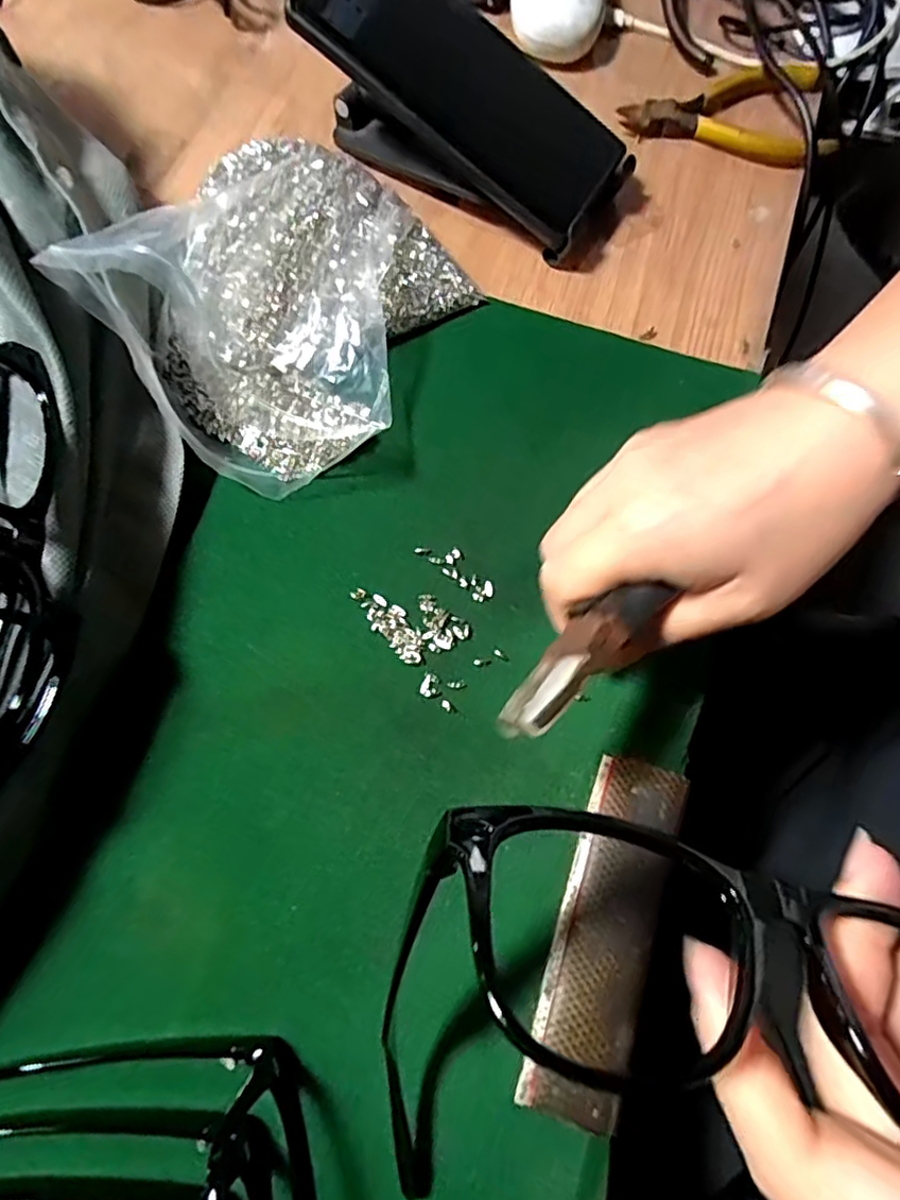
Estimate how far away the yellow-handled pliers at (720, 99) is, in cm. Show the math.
Opposite edges: (621, 125), (818, 69)
Physical span across the view ≈ 12.0 cm
Span in the image = √((818 - 621)² + (125 - 69)²) = 205 px
Focal length ≈ 650 px
Distance from the camera = focal length · physical span / span in the image = 650 · 12.0 / 205 = 38.0 cm
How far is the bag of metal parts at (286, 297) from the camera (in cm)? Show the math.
Opposite edges: (128, 217), (340, 464)
Physical span across the view ≈ 15.2 cm
Span in the image = √((340 - 128)² + (464 - 217)²) = 326 px
Distance from the camera = focal length · physical span / span in the image = 650 · 15.2 / 326 = 30.3 cm
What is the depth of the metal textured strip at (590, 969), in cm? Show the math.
Opposite edges: (648, 763), (563, 1120)
Physical span across the view ≈ 13.0 cm
Span in the image = √((648 - 563)² + (1120 - 763)²) = 367 px
Distance from the camera = focal length · physical span / span in the image = 650 · 13.0 / 367 = 23.0 cm
